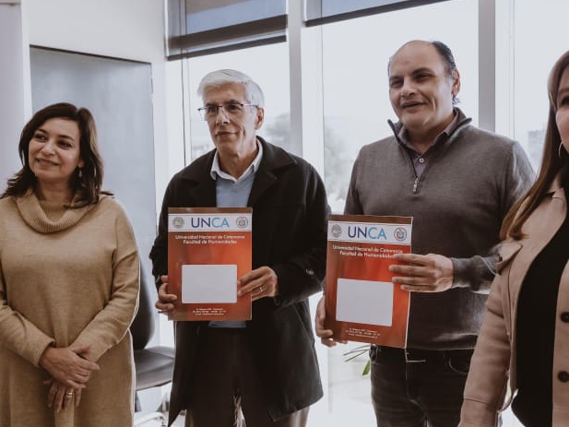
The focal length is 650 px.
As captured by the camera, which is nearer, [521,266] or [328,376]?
[521,266]

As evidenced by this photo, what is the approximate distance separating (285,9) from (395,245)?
2287mm

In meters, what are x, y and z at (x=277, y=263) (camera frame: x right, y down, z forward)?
(-0.02, 0.16, 2.07)

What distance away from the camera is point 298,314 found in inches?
83.5

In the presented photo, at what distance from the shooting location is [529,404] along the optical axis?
50.7 inches

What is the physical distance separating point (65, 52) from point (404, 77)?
2.60 m

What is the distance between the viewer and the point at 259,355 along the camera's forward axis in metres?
2.03

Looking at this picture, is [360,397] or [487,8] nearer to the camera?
[487,8]

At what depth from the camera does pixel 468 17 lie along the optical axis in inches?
114

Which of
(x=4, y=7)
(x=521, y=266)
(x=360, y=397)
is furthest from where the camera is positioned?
(x=360, y=397)

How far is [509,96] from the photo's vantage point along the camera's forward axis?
279 centimetres

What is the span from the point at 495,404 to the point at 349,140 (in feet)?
7.31

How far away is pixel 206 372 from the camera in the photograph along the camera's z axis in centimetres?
210

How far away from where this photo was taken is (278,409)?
2009mm

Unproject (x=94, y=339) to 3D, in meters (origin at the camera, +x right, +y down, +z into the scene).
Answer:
(-0.53, 0.36, 1.89)

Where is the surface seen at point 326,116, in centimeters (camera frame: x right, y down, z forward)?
(24, -54, 364)

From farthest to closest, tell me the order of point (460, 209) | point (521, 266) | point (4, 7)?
point (4, 7)
point (460, 209)
point (521, 266)

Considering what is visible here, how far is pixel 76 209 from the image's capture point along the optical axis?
1.99 meters

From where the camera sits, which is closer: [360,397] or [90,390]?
[90,390]

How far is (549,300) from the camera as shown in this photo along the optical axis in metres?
1.24

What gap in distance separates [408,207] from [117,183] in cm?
262

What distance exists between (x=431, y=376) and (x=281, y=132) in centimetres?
224

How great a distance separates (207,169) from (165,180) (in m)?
2.32
